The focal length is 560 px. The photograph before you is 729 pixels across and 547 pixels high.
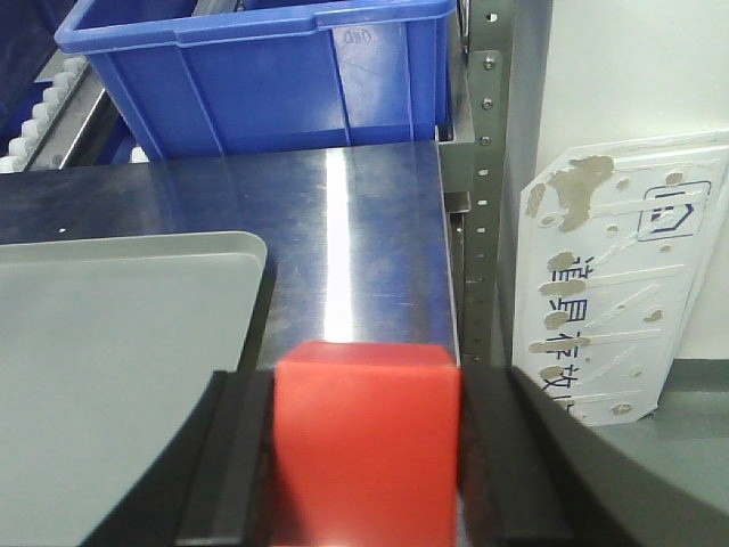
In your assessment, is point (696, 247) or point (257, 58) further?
point (696, 247)

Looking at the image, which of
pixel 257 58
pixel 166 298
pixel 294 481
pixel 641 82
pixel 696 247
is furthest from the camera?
pixel 696 247

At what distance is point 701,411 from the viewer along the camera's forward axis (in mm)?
1212

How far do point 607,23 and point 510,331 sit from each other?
0.538 m

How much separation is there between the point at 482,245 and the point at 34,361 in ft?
1.968

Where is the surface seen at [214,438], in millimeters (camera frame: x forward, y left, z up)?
(89, 23, -29)

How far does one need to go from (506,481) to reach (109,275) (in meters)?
0.455

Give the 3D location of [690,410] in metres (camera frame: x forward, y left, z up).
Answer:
(1.218, -0.693, -0.334)

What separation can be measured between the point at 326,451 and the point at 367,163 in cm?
46.6

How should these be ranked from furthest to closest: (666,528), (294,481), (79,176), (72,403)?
(79,176)
(72,403)
(294,481)
(666,528)

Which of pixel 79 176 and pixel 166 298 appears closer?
pixel 166 298

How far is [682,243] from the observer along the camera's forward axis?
90.8cm

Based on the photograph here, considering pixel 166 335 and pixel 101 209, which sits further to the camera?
pixel 101 209

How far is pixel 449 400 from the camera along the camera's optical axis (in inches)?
3.86

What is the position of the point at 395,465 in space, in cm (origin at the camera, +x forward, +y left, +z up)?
(9.9, -0.5, -3.7)

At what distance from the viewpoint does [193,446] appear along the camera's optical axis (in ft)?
0.283

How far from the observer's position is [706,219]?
0.881 meters

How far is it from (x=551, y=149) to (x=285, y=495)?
81.7cm

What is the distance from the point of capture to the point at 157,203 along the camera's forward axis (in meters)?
0.539

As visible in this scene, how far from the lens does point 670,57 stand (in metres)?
0.748

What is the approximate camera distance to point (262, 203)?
0.520 meters

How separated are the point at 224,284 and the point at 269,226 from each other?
7.5 centimetres

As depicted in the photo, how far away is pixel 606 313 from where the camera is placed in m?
1.001
